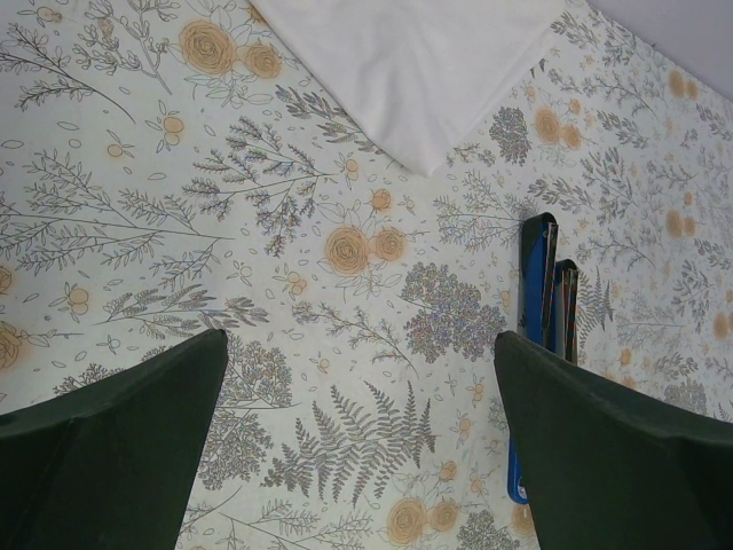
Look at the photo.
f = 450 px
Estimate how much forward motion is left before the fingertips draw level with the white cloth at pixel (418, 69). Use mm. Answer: 311
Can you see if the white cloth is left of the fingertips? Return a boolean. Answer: false
